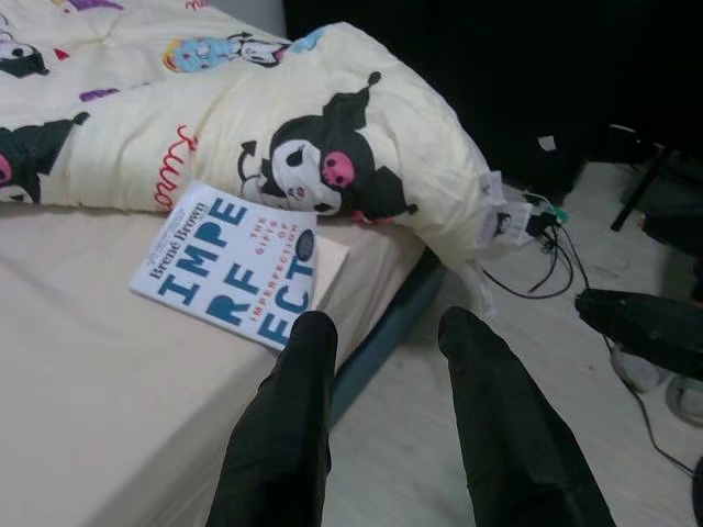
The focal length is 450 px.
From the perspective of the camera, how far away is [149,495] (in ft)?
1.445

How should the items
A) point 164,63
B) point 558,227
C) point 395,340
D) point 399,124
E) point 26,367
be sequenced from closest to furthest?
1. point 26,367
2. point 399,124
3. point 164,63
4. point 395,340
5. point 558,227

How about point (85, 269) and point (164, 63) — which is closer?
point (85, 269)

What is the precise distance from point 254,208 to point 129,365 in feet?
0.758

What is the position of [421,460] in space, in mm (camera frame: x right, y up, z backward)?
(123, -372, -844)

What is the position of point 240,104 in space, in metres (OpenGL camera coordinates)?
(-0.158, 0.216, -0.610)

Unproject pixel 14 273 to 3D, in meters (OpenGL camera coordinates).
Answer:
(-0.415, -0.013, -0.542)

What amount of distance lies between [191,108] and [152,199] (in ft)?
0.437

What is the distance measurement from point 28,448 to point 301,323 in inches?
18.04

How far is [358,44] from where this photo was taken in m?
0.673

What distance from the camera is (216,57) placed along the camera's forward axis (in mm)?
799

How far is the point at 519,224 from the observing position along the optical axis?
0.623m

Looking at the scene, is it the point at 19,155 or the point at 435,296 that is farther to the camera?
the point at 435,296

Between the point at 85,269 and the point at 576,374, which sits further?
the point at 576,374

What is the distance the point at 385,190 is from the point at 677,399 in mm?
778

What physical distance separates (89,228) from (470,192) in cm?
50.1

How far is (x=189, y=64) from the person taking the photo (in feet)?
2.559

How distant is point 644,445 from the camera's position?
861 millimetres

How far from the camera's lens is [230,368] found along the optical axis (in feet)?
1.595

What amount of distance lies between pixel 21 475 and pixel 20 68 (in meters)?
0.660

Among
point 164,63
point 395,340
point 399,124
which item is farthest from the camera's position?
point 395,340

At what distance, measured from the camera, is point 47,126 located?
56.3 centimetres

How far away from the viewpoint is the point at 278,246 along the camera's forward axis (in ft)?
1.776
